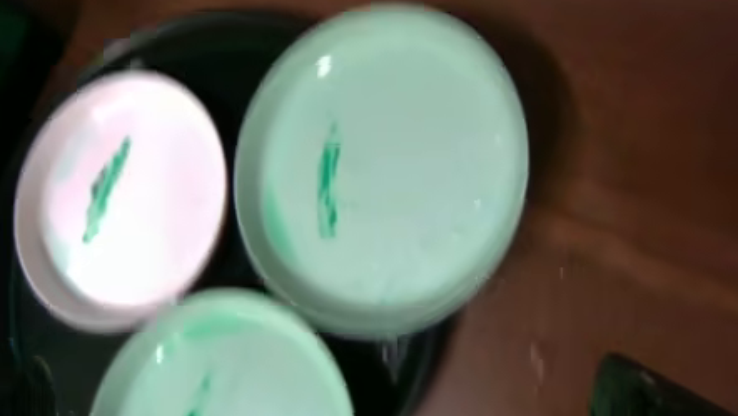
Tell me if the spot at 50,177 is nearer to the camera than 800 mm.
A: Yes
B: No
A: Yes
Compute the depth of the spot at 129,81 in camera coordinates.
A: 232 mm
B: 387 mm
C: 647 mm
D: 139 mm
B: 387 mm
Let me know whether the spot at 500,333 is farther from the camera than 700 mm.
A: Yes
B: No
B: No
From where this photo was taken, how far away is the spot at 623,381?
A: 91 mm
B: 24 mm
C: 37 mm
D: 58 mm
A: 91 mm
